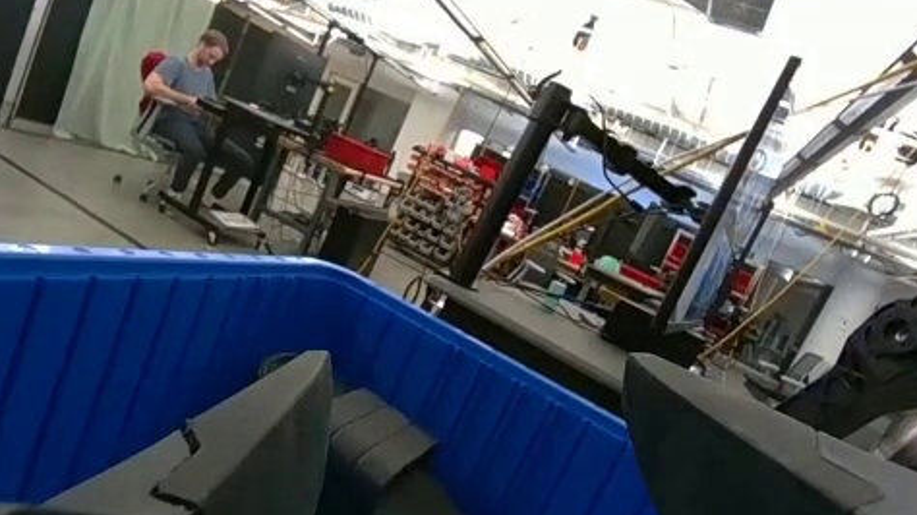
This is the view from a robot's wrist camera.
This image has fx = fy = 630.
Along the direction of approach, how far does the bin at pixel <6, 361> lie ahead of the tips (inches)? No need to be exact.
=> Approximately 7in.
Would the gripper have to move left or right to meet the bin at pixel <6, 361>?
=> Confirmed: left.
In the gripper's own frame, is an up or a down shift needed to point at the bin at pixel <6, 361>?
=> You'd move down.
